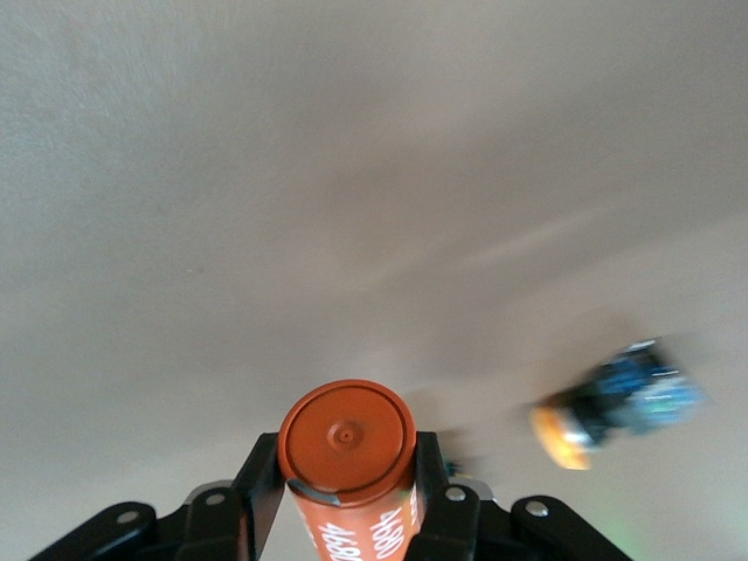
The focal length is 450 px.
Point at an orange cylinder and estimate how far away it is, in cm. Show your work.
Position in the image: (346, 438)
Endpoints: (283, 473), (414, 468)
Span in the image = sqrt((414 - 283)**2 + (473 - 468)**2) = 131 px
Real span ~ 4.0 cm
Distance = focal length * real span / span in the image = 450 * 4.0 / 131 = 13.7 cm
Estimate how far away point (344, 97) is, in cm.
16.1
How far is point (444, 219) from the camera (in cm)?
19.3
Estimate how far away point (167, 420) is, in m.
0.27
